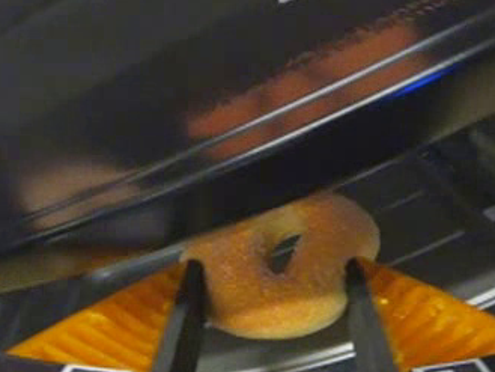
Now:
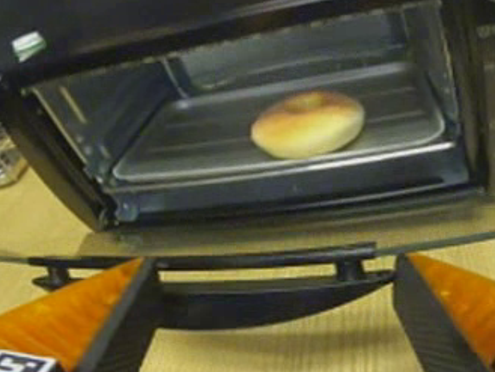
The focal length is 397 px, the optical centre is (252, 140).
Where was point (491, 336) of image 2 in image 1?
on the gripper
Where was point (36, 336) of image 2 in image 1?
on the gripper
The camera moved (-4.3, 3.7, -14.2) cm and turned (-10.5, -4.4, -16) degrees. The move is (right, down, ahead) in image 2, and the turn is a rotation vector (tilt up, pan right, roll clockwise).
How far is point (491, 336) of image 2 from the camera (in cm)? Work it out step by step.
Same point in image 1: it moves with the camera, so can't triangulate
Estimated depth ≈ 7.8 cm
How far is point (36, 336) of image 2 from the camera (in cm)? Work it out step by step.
Same point in image 1: it moves with the camera, so can't triangulate
Estimated depth ≈ 8.6 cm
